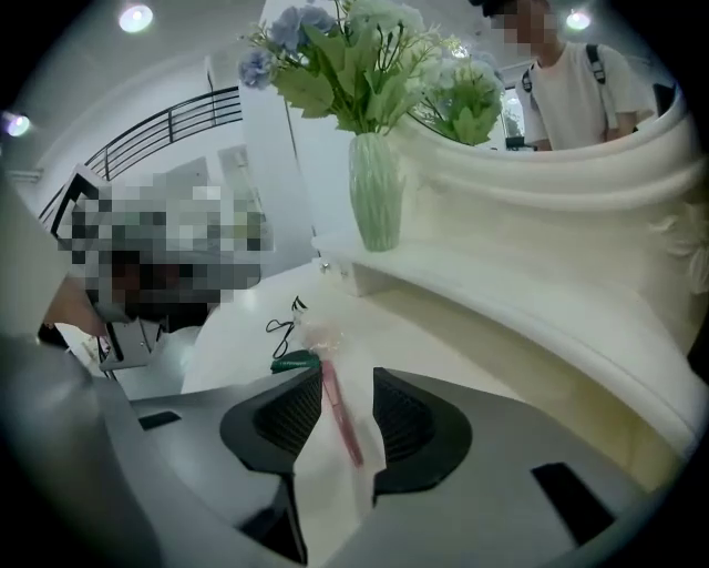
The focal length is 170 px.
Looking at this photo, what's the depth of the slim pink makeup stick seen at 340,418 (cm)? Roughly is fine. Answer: roughly 12 cm
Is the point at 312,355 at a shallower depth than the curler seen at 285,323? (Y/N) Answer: Y
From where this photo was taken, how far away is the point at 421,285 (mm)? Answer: roughly 124 mm
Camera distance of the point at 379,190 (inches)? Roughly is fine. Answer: roughly 6 in
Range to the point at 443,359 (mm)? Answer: roughly 148 mm
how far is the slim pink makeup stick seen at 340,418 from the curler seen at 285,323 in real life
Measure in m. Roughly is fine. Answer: roughly 0.17 m
